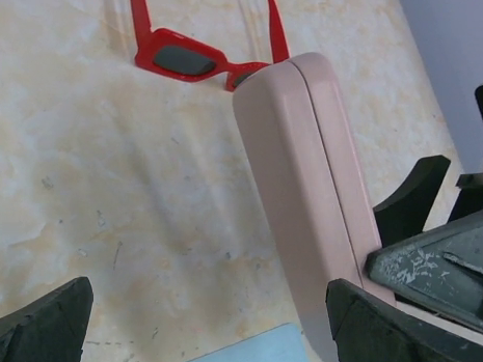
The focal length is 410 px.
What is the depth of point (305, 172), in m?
0.165
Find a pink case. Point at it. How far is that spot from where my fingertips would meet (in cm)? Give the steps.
Where the fingertips would meet: at (209, 289), depth ~ 14.9 cm
Pink case: at (290, 114), depth ~ 15.9 cm
Ahead = object depth - fingertip depth = 15.9 - 14.9 = 1.0 cm
Right of the fingertips ~ 3.2 cm
Down from the fingertips ~ -6.7 cm
Total distance = sqrt(ahead**2 + right**2 + down**2) = sqrt(1.0**2 + 3.2**2 + (-6.7)**2) = 7.5 cm
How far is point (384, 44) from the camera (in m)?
0.574
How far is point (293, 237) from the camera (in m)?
0.185
